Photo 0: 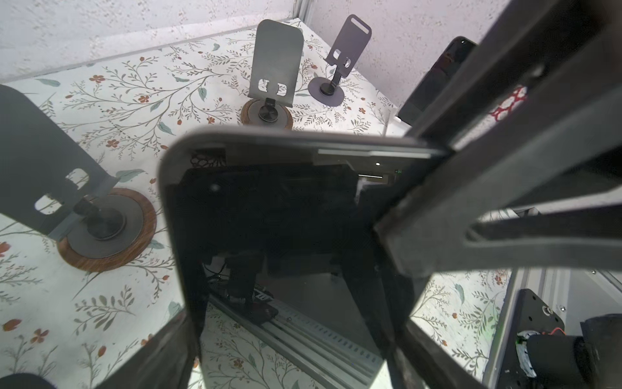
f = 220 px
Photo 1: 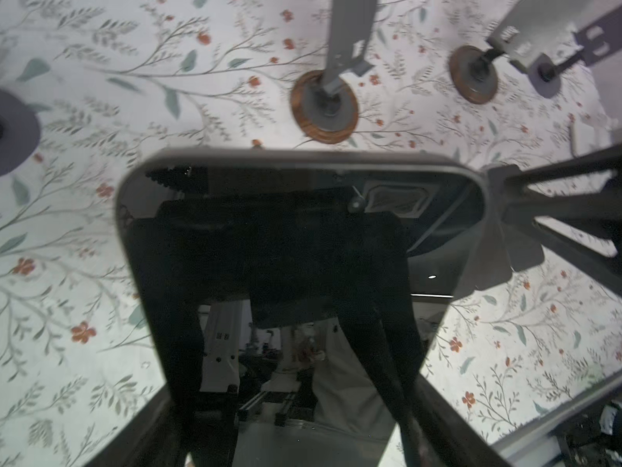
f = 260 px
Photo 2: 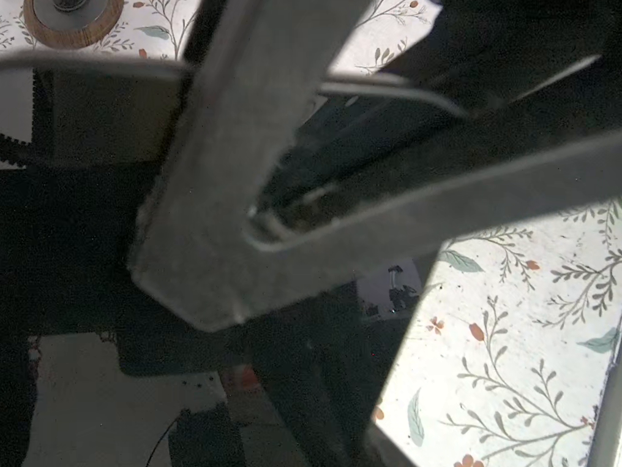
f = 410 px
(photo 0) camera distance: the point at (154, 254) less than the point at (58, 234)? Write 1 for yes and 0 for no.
0
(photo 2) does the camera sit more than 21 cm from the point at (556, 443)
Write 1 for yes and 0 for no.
1
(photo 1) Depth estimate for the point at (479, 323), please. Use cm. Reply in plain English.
36.5 cm or so.
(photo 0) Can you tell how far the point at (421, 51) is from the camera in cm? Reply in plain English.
49.0 cm, roughly.
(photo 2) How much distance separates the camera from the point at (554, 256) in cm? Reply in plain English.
It's 35.3 cm away.
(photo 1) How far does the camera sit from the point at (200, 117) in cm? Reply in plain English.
The depth is 28.9 cm.
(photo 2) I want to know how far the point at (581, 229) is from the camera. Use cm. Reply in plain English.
36.2 cm.
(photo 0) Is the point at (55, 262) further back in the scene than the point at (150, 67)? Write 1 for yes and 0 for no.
0
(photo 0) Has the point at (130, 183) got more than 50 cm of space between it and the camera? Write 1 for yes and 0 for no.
0
